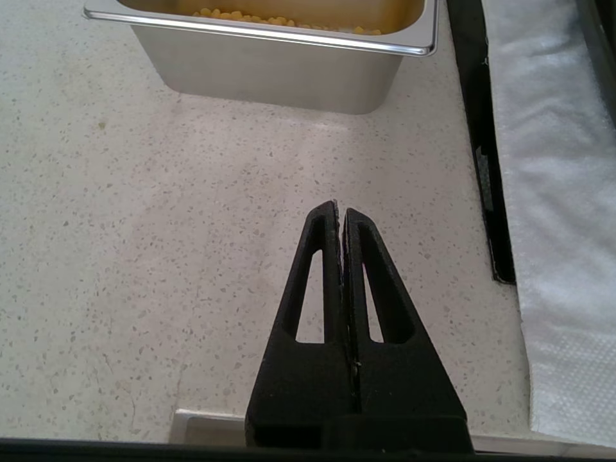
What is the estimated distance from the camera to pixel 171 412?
9.42 inches

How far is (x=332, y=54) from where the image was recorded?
0.930ft

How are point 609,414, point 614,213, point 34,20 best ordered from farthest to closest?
1. point 34,20
2. point 614,213
3. point 609,414

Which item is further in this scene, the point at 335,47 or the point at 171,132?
the point at 171,132

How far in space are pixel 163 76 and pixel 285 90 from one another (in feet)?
0.33

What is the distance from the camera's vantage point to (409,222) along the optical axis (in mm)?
297

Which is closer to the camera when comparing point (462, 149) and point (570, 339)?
point (570, 339)

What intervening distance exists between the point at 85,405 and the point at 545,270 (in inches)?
11.95

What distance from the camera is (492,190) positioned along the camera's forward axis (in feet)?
1.02

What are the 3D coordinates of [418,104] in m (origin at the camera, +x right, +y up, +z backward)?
(0.093, 0.107, -0.354)

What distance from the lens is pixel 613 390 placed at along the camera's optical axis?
0.25m

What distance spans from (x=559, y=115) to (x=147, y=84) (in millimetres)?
345

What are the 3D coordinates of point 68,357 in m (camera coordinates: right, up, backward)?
(-0.149, -0.079, -0.253)

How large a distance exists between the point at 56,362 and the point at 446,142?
31.9 cm

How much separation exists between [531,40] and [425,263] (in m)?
0.25

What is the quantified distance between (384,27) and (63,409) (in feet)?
1.24

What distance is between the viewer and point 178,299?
26.9 centimetres

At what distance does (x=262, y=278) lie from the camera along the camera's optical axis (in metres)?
0.28

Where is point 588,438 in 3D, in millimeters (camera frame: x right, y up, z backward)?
(158, -117, -236)

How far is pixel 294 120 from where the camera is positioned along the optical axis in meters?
0.34

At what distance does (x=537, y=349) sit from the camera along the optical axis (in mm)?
258

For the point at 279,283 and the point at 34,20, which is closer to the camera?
the point at 279,283

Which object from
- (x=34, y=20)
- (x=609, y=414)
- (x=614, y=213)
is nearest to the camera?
(x=609, y=414)
